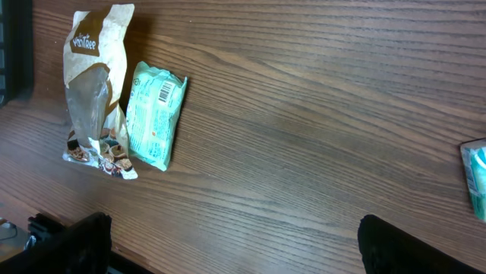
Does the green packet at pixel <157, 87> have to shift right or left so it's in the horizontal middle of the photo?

right

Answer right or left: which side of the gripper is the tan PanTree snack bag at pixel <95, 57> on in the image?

left

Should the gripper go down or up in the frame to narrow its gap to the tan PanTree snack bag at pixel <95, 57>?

up

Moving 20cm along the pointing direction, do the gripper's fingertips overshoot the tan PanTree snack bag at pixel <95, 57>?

no

